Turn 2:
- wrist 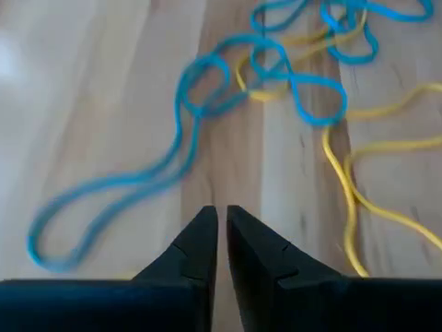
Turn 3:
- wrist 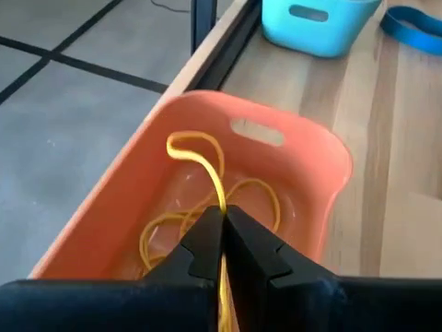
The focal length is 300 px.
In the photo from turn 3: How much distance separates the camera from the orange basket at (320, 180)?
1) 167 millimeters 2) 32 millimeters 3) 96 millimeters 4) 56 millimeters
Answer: 1)
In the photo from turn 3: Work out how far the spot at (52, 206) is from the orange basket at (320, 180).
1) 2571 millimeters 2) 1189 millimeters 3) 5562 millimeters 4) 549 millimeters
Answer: 2)
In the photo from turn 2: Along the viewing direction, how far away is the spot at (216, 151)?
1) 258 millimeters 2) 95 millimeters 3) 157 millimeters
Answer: 3)
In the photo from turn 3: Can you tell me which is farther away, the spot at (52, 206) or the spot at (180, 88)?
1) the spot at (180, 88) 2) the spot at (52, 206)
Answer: 2)
